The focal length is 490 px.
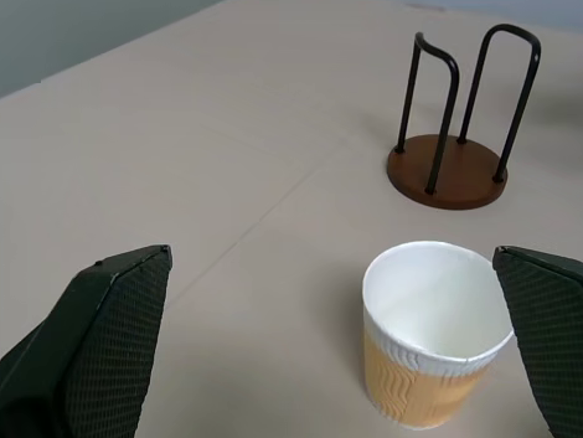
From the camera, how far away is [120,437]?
0.245 feet

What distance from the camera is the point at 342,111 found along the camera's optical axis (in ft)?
1.66

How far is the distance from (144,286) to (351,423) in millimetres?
209

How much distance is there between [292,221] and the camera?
1.261ft

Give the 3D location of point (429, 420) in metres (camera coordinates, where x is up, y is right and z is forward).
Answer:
(-0.104, 0.071, 0.251)

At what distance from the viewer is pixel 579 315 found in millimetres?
75

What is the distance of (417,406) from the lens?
0.24 metres

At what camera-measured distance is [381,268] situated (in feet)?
0.81

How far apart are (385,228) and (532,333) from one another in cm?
29.0

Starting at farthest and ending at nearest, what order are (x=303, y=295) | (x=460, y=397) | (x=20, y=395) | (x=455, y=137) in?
(x=455, y=137) → (x=303, y=295) → (x=460, y=397) → (x=20, y=395)

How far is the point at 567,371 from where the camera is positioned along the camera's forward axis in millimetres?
78

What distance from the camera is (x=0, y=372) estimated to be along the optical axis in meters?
0.06

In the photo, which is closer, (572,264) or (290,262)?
(572,264)

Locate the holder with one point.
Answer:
(450, 168)

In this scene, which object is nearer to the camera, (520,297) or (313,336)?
(520,297)

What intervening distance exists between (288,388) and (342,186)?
19.1cm

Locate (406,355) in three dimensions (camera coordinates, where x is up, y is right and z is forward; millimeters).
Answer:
(-60, 50, 213)

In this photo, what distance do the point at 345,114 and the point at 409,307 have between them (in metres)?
0.28
